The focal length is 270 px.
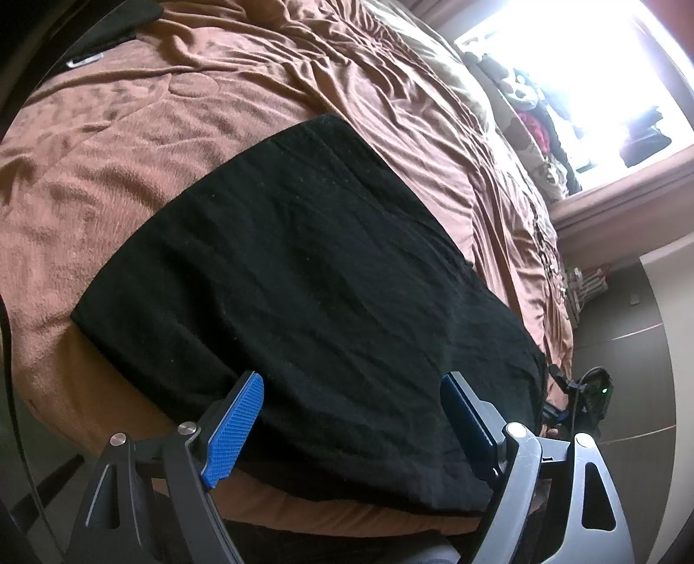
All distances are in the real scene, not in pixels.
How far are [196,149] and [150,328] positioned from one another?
144 mm

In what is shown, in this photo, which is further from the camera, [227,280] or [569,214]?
[569,214]

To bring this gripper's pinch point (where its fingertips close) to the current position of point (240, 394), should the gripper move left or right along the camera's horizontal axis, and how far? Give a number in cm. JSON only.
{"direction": "left", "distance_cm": 4.0}

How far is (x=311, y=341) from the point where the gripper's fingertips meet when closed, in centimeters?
2.4

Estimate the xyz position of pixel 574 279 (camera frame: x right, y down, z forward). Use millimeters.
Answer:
(1435, -128, 1243)

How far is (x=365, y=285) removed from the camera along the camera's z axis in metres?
0.172

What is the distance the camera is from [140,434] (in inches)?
3.52

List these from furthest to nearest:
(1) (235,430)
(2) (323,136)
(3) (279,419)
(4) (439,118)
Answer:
(4) (439,118)
(2) (323,136)
(3) (279,419)
(1) (235,430)

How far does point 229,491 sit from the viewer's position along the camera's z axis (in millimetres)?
108

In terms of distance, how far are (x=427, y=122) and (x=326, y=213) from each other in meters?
0.425

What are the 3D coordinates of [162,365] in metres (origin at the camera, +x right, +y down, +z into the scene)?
(-0.081, 0.029, 0.093)

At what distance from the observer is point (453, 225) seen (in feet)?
1.161

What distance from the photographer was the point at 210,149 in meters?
0.161

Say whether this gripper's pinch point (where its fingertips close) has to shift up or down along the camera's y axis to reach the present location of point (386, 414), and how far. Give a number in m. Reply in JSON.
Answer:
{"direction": "down", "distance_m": 0.031}

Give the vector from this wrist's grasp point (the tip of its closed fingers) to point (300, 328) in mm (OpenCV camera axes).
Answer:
(-25, -20, 6)

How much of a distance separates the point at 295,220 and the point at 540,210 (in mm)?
1273

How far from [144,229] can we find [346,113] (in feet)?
0.911

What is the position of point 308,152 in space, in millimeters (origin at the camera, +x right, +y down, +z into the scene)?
(-31, -115, 184)

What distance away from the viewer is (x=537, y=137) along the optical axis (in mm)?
1104

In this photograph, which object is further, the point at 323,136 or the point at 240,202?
the point at 323,136

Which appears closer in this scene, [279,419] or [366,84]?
[279,419]

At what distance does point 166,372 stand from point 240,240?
78 millimetres

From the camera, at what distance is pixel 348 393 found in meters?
0.136

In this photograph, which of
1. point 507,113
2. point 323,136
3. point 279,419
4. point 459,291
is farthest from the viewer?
point 507,113

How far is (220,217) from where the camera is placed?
12.9cm

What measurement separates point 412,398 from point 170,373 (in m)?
0.138

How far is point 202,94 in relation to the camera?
0.539ft
